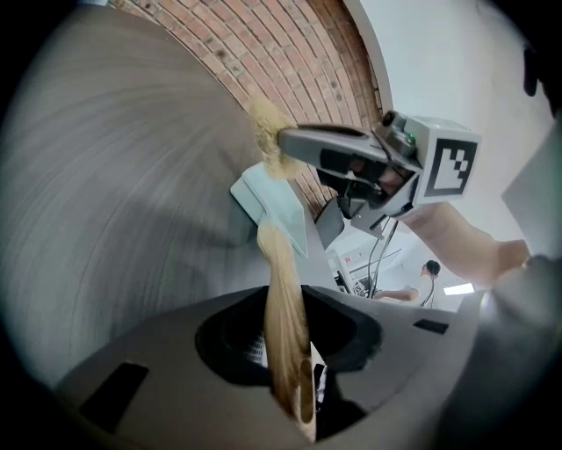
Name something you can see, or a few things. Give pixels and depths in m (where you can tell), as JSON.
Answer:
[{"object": "tilted pan", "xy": [264, 197]}, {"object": "handle", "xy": [283, 298], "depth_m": 0.077}]

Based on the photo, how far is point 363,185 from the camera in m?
0.138

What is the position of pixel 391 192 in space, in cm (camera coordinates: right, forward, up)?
(9.8, 9.8, 2.6)

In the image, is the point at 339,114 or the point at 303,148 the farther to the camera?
the point at 339,114

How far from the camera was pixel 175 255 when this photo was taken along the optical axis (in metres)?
0.072

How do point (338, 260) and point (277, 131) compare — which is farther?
point (338, 260)

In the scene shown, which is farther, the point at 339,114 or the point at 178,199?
the point at 339,114

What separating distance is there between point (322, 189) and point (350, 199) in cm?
86.3

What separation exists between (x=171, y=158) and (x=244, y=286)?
13.7 centimetres

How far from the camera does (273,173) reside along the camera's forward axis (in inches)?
6.01

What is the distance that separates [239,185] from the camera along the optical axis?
0.148m

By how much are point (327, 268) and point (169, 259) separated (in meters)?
0.556

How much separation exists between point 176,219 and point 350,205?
181mm

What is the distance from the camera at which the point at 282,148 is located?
0.129 meters

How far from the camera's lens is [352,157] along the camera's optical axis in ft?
0.327

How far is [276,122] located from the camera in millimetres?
115

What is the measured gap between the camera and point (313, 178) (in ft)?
2.852

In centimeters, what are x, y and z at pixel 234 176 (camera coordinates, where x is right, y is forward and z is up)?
(-7.2, 18.4, 6.8)
